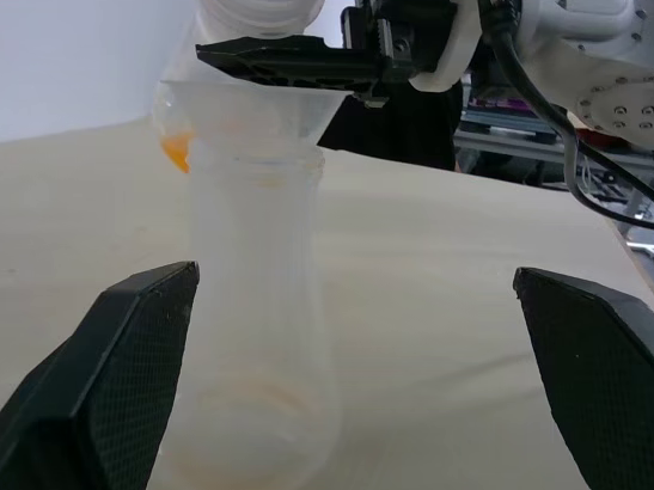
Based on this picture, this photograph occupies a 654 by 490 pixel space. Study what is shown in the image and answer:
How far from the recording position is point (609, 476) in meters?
0.069

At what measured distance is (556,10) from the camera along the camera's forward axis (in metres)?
0.200

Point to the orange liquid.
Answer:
(177, 151)

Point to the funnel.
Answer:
(261, 112)

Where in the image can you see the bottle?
(252, 323)

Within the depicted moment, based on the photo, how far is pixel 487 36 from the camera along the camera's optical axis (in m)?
0.155

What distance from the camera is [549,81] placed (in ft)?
0.753

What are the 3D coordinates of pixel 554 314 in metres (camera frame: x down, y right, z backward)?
(0.013, 0.042, -0.087)

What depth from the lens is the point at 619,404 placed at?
0.219ft

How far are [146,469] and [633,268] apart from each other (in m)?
0.556

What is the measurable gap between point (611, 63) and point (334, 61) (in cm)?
13.4

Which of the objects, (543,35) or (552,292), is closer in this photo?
(552,292)

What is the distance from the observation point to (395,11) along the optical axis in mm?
174

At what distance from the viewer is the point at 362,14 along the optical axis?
187 millimetres

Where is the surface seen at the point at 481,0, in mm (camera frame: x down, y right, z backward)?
(-81, 51, -156)

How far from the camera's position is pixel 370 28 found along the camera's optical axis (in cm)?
18.4

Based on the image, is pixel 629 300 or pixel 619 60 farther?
pixel 619 60

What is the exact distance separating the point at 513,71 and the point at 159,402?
0.147 meters
